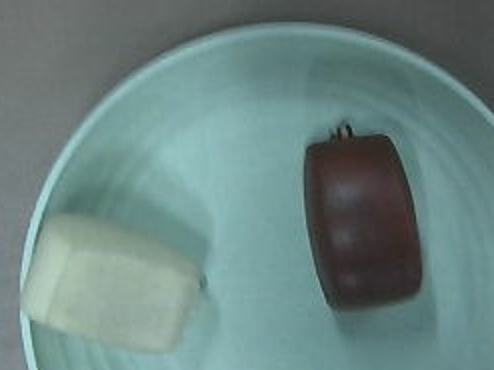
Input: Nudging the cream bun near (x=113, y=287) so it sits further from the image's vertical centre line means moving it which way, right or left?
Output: Left
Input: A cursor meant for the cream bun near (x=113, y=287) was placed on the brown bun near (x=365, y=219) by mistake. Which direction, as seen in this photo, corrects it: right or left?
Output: Left
